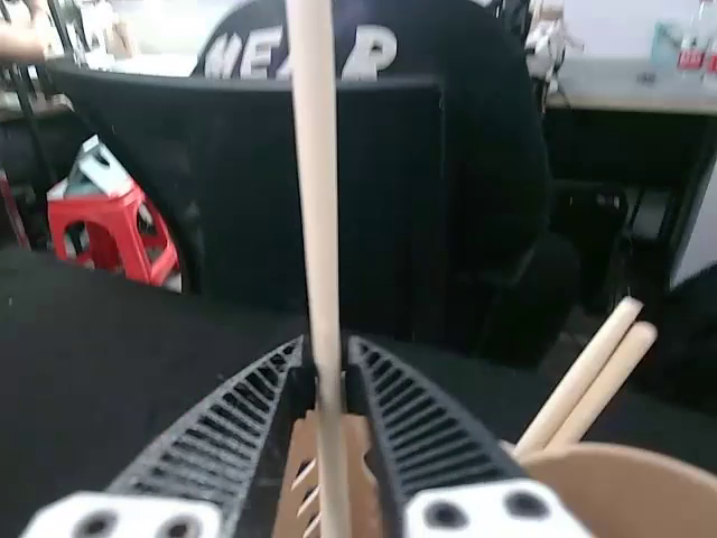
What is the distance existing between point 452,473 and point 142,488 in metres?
0.050

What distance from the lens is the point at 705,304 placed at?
1.021 meters

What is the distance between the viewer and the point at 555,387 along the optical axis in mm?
356

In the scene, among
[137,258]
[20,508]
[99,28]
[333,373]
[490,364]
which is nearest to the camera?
[333,373]

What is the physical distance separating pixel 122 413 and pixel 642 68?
5.283 ft

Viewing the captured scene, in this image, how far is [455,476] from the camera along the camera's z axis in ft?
0.274

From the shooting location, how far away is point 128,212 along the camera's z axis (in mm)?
1123

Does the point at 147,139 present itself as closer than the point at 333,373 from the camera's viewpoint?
No

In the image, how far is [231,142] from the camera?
508mm

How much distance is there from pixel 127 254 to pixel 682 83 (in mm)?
1447

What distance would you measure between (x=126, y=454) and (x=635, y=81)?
1.490 meters

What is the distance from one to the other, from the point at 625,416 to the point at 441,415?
0.968ft

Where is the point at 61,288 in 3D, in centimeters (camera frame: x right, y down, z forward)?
(-27.9, 2.5, 49.0)

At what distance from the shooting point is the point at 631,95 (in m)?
1.264

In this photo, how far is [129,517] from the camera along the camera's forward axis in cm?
7.3

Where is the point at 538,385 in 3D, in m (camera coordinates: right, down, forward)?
(0.131, 0.086, 0.358)

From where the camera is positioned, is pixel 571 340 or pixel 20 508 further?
pixel 571 340

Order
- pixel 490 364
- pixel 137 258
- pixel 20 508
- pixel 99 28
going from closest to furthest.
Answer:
pixel 20 508 → pixel 490 364 → pixel 137 258 → pixel 99 28

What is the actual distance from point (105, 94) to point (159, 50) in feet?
5.504

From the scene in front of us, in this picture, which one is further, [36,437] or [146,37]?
[146,37]

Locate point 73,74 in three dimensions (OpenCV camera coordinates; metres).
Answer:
(-0.292, -0.196, 0.534)

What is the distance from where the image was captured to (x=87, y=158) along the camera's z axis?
125.1cm

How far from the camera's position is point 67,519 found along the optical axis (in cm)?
7.2
